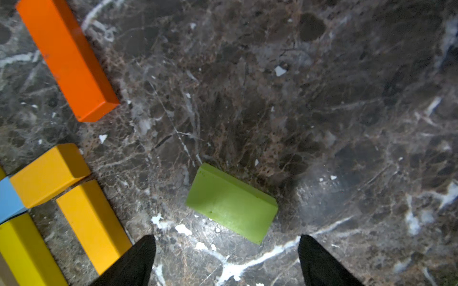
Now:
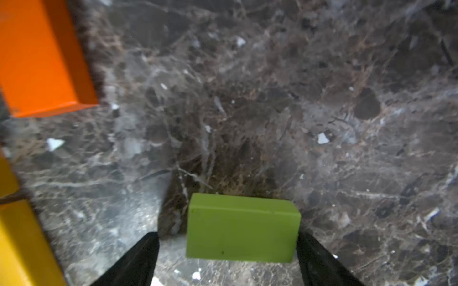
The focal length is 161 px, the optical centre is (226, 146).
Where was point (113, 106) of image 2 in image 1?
[128, 102]
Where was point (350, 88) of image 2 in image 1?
[289, 20]
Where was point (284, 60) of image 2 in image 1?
[227, 23]
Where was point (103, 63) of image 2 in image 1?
[117, 77]
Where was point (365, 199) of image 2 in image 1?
[343, 112]
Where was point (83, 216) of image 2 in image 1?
[127, 184]
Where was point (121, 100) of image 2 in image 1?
[131, 96]
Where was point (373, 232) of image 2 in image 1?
[367, 143]
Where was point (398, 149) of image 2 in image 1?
[360, 53]
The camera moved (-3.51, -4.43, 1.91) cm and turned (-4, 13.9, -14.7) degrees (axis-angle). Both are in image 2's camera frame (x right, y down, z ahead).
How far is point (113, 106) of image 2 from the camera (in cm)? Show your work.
In image 1: (128, 102)
Lens distortion: small
With the camera's turn undone = (128, 102) rotated by (4, -13.9, 14.7) degrees = (81, 44)
Shift in y = 44 - 106 = -62 px
Pixels from centre = 44 - 146 = -102 px
Depth = (focal length * move down - pixels from centre * move ahead) / shift = (161 * (-4.43) - (-102) * 1.91) / (-62) = (-713.23 - (-194.82)) / (-62) = -518.41 / (-62) = 8.4 cm
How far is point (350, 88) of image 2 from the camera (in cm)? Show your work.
In image 1: (289, 20)
Lens distortion: small, but non-square pixels can throw off triangulation
Depth ≈ 9.0 cm
